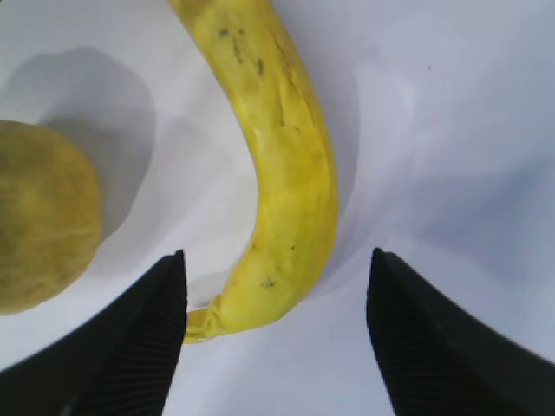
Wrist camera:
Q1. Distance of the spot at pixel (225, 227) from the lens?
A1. approximately 0.201 metres

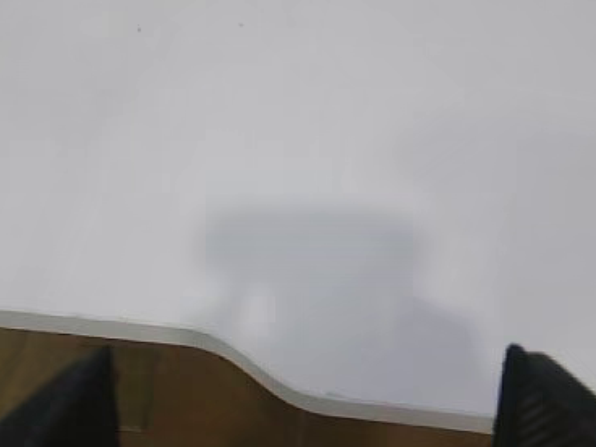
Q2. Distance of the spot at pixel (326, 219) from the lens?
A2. approximately 0.378 metres

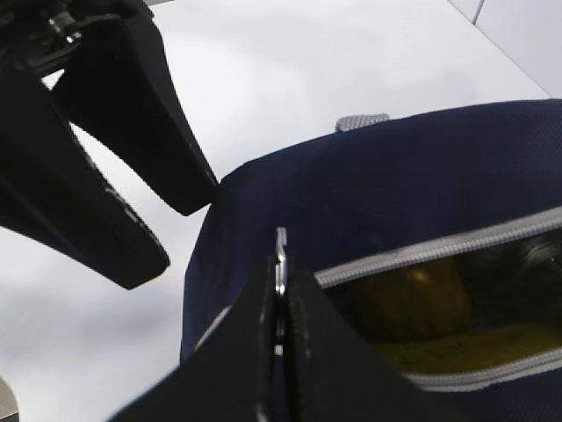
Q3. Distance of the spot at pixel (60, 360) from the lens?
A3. approximately 0.333 metres

